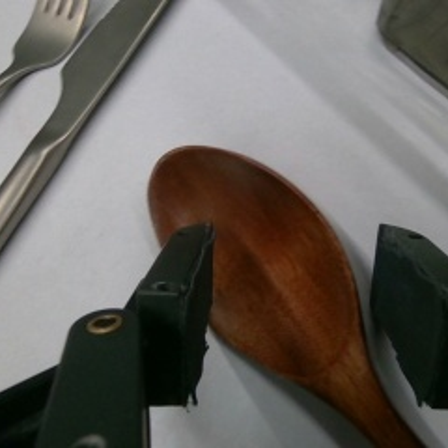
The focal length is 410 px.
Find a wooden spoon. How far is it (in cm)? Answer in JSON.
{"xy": [269, 230], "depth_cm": 9.6}
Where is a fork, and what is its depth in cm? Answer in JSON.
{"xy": [51, 32], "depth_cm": 15.3}
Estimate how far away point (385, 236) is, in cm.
8.9
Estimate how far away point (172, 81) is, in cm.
14.2
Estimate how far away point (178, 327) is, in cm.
6.6
